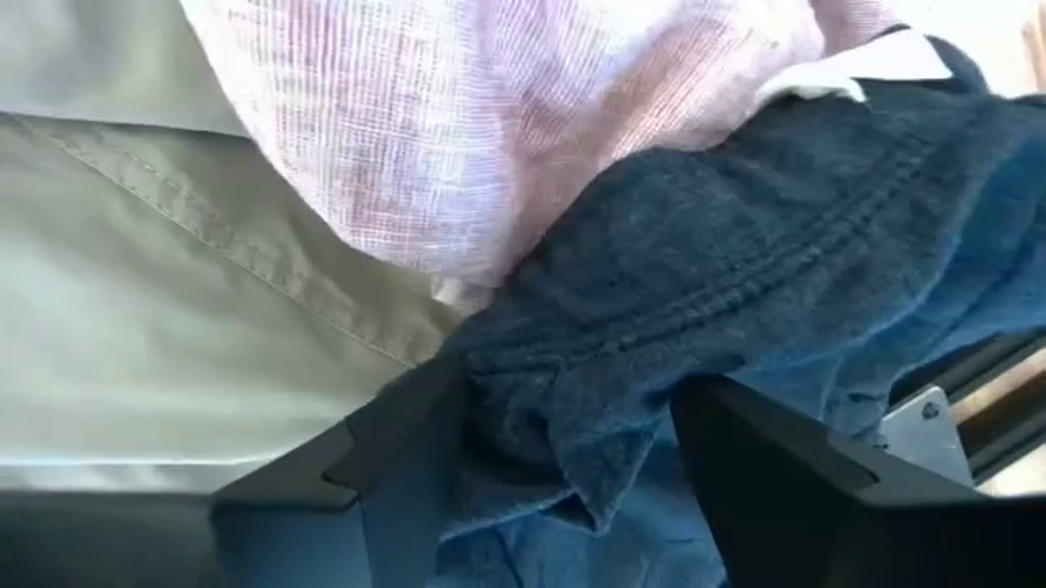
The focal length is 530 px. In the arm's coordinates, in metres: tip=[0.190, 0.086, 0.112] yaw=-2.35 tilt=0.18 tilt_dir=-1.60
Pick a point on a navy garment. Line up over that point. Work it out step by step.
Navy garment: at (574, 392)
Where the gripper would land: (573, 386)
Error right in the image ≈ -0.003 m
Error up in the image ≈ 0.004 m
Image right, in the arm's axes = (cos(yaw), sin(yaw)) = (cos(-2.35), sin(-2.35)) = (-0.703, -0.711)
Image up, in the arm's axes = (-sin(yaw), cos(yaw)) = (0.711, -0.703)
Move = error right × image right + error up × image up = -0.003 × (-0.703, -0.711) + 0.004 × (0.711, -0.703) = (0.005, -0.001) m
New position = tip + move = (0.190, 0.086) + (0.005, -0.001) = (0.195, 0.085) m
Length of the move = √(0.005² + (-0.001)²) = 0.005 m
Already lined up (within 0.02 m)? 0.005 < 0.02, so yes
